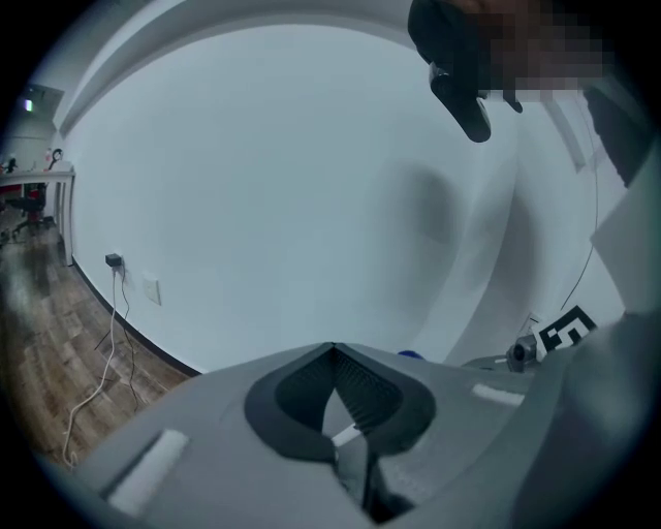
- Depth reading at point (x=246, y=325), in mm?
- 353 millimeters
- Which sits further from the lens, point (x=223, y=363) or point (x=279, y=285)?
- point (x=223, y=363)
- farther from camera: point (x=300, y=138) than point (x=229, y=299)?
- no
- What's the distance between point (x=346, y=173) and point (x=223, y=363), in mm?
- 626 millimeters
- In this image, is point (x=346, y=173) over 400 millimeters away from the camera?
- no
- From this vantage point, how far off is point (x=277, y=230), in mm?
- 302 millimeters
